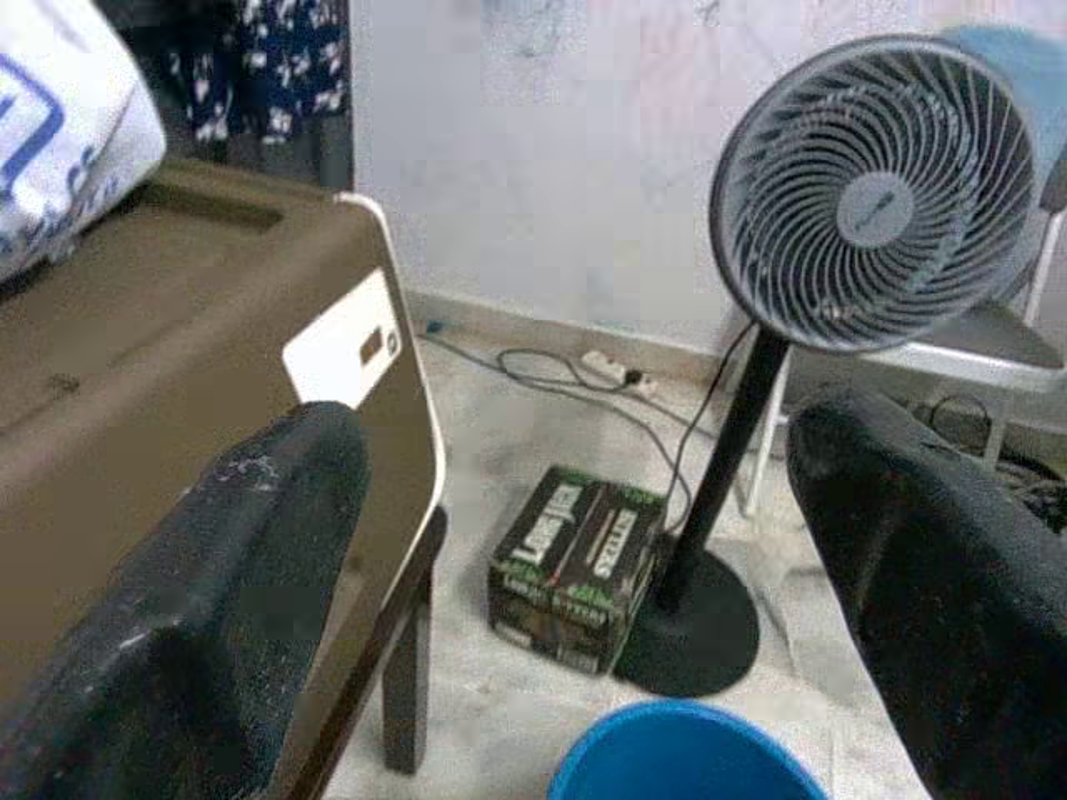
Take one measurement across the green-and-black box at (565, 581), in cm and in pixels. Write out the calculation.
Real span ~ 25.5 cm
Opposite edges: (537, 650), (607, 482)
Span in the image = sqrt((607 - 537)**2 + (650 - 482)**2) = 182 px
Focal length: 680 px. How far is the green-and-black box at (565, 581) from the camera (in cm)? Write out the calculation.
Distance from the camera = focal length * real span / span in the image = 680 * 25.5 / 182 = 95.3 cm
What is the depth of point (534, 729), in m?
0.866
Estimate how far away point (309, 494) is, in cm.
7.8
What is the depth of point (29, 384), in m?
0.215
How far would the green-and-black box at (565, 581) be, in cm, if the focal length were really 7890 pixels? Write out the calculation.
Distance from the camera = focal length * real span / span in the image = 7890 * 25.5 / 182 = 1105.5 cm
